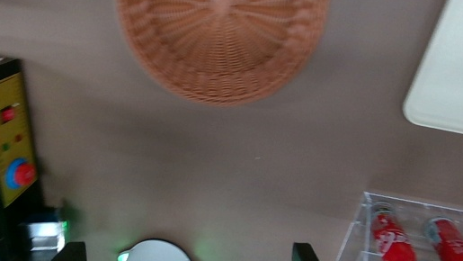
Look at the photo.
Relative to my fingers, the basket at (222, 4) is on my right.
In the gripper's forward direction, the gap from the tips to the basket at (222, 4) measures 391 mm.
